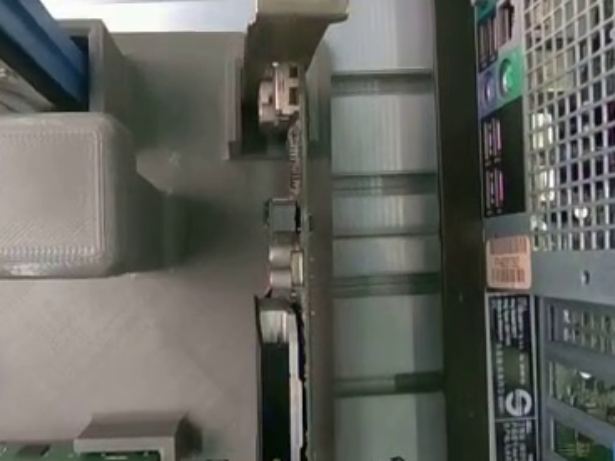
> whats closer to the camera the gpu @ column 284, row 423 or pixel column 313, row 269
The gpu @ column 284, row 423.
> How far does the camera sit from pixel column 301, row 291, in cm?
17.8 cm.
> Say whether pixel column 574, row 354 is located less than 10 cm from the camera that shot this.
No.
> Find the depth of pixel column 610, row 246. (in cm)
16.6 cm.
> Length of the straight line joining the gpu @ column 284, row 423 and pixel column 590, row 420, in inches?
4.0 in.
